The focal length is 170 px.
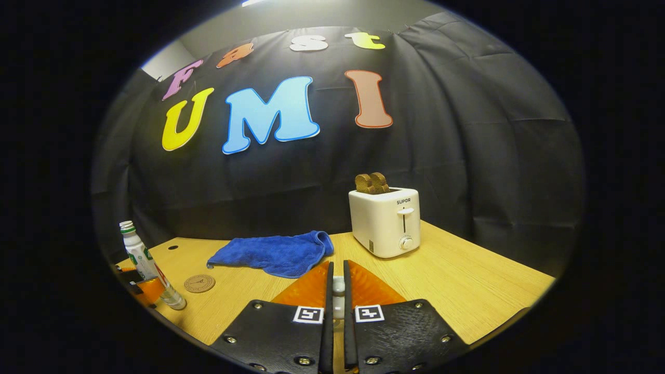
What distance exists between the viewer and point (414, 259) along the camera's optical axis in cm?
28.6

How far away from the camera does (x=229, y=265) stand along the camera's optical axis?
0.33 meters

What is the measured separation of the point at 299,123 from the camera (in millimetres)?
503

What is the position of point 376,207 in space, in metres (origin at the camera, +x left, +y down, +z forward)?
(-0.086, 0.036, 0.316)

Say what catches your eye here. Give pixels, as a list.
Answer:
- lid (337, 285)

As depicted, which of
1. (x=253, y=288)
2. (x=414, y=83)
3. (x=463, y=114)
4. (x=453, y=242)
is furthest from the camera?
(x=414, y=83)

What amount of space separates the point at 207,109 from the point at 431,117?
0.90 m

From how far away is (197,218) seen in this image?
0.48 meters

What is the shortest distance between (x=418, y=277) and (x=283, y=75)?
82.1 cm

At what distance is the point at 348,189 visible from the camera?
0.55 meters

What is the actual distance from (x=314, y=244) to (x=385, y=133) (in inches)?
19.89

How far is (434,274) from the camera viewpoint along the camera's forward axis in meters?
0.21

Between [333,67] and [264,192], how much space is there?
64.7 centimetres

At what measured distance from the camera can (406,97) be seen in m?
0.57

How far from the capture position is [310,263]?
1.055 ft

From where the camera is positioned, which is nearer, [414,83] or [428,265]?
[428,265]

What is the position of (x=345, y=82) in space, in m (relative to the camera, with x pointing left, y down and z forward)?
(-0.050, -0.502, 0.534)

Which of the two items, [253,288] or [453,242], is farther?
[453,242]
